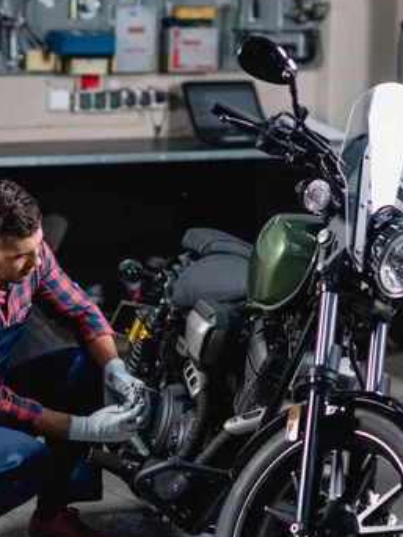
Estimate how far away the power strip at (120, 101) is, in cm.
713.3
